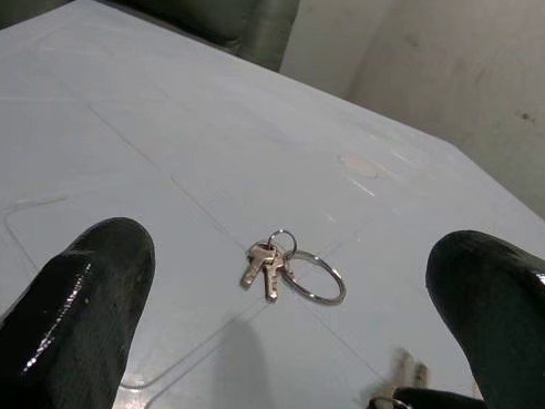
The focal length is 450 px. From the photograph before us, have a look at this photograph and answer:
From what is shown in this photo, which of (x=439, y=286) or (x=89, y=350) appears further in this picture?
(x=439, y=286)

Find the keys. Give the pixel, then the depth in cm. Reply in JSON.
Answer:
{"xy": [288, 267], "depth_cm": 25.7}

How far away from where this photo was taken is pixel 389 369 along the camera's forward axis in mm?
219

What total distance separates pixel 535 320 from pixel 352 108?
2.575 feet

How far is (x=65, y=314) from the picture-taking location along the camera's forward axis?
0.06m

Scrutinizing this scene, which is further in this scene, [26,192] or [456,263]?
[26,192]

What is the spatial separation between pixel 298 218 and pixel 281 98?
0.38m

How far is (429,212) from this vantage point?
473 mm

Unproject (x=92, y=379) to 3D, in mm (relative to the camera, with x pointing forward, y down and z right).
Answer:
(69, 27, -28)

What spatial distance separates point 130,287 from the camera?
0.08 m

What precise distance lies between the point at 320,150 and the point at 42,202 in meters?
0.34

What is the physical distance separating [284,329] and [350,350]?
1.39 inches

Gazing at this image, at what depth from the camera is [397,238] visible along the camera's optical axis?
37.0cm

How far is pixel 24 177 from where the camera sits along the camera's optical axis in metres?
0.23

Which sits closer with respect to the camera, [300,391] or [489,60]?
[300,391]

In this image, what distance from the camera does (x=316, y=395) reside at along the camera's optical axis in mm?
187

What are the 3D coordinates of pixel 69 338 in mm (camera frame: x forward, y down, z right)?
(61, 18, -28)

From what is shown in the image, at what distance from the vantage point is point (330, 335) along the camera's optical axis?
22.4 centimetres
